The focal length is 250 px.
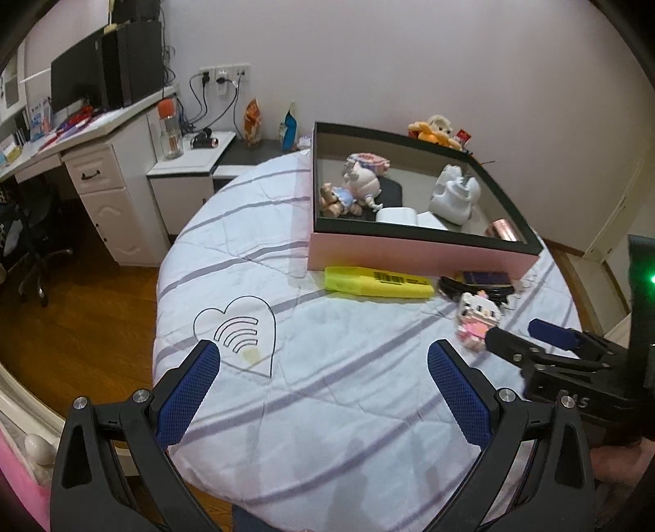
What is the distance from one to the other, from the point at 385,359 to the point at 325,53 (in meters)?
1.164

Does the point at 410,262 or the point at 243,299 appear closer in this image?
the point at 243,299

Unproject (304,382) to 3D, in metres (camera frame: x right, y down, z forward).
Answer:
(-0.012, 0.079, 0.163)

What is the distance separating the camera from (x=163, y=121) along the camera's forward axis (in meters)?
0.719

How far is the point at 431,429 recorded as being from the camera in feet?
0.479

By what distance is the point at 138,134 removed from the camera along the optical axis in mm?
671

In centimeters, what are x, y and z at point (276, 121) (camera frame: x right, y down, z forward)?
(-21.2, -70.5, 104.3)

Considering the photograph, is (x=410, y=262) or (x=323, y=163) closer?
(x=410, y=262)

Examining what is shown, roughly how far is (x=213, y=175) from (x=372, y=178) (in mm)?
806

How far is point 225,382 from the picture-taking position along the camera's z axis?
0.155 metres

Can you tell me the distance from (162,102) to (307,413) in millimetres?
1077

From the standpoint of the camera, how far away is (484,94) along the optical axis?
2.767 ft

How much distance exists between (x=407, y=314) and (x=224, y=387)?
16.0 centimetres

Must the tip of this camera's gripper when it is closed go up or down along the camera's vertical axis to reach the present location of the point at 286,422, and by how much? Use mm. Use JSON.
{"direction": "down", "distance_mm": 67}

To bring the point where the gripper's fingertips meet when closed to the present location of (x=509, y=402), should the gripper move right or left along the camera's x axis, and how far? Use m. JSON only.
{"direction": "right", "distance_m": 0.063}

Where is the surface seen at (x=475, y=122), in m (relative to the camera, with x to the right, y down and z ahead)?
(0.812, -0.775, 0.978)

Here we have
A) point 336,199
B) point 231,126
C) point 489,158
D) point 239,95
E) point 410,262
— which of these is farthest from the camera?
point 489,158

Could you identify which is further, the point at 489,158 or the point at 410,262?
the point at 489,158

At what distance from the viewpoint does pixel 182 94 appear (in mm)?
857

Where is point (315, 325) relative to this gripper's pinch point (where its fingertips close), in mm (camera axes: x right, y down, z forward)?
(-4, 9, 63)

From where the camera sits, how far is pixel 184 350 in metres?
0.164

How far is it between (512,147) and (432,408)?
1.607 metres

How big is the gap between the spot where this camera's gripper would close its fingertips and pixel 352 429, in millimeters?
78

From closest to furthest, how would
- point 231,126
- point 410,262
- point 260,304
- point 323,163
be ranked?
point 260,304 → point 410,262 → point 323,163 → point 231,126

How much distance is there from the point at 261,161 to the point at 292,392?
0.980 m

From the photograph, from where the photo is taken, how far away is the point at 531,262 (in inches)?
9.22

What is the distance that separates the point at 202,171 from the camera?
826 millimetres
